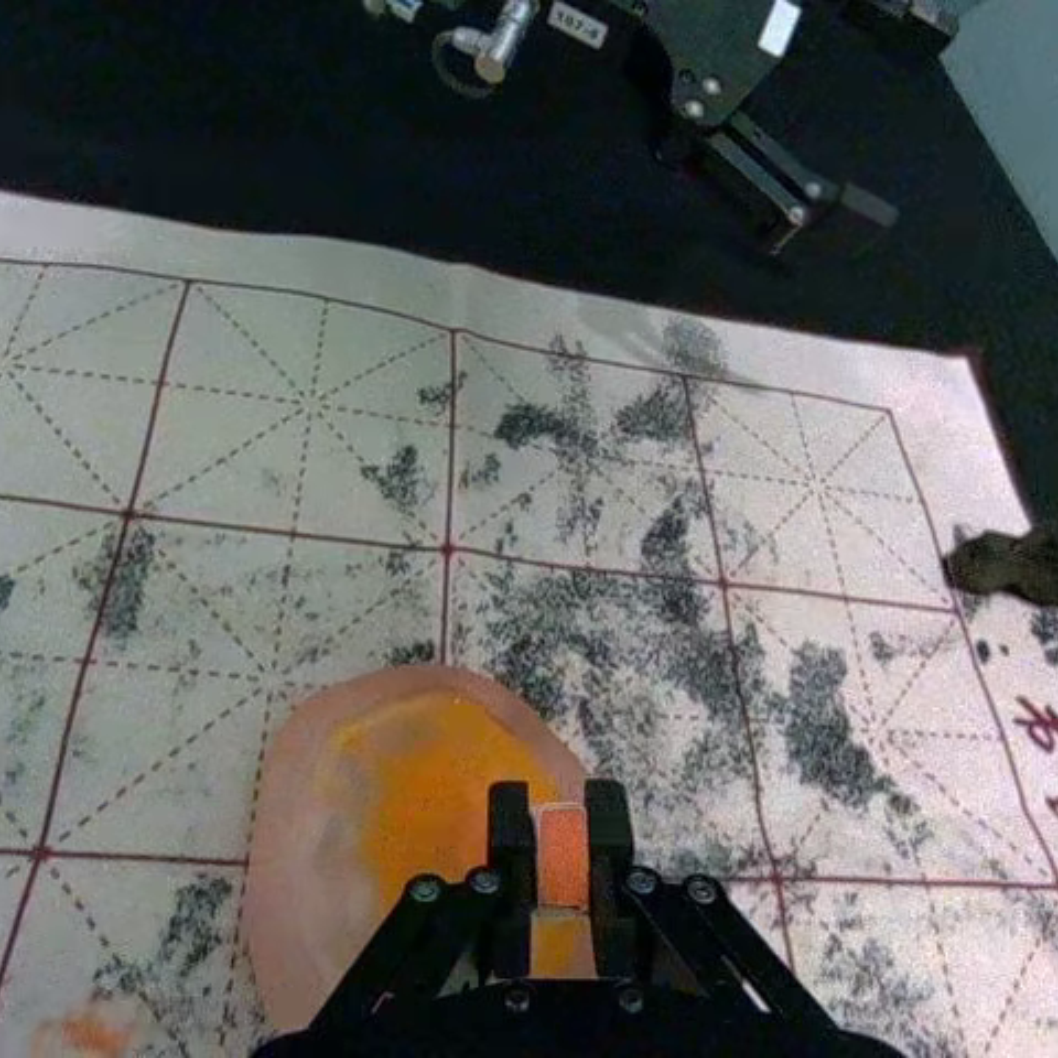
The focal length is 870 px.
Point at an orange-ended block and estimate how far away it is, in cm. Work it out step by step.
Position in the image: (560, 825)
Opposite edges: (562, 805), (562, 907)
Size in the image = 907 − 805 = 102 px
Real size ≈ 1.7 cm
Depth = focal length × real size / size in the image = 870 × 1.7 / 102 = 14.5 cm
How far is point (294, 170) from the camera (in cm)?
37.0
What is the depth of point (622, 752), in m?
0.263
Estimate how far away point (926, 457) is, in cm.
37.1
